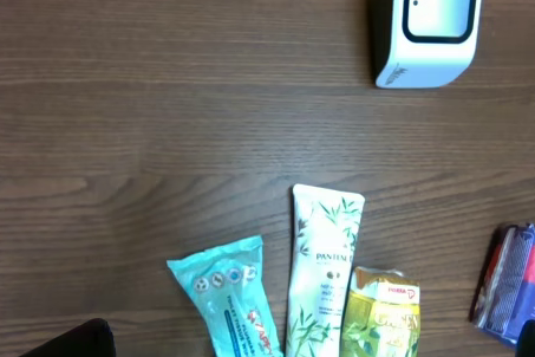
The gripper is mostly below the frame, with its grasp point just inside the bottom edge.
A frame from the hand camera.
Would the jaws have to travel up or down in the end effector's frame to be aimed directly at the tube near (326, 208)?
down
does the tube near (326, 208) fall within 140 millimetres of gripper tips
no
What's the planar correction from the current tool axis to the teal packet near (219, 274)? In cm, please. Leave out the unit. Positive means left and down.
[8.0, 13.4]
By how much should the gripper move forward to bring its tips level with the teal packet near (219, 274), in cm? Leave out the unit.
21.0
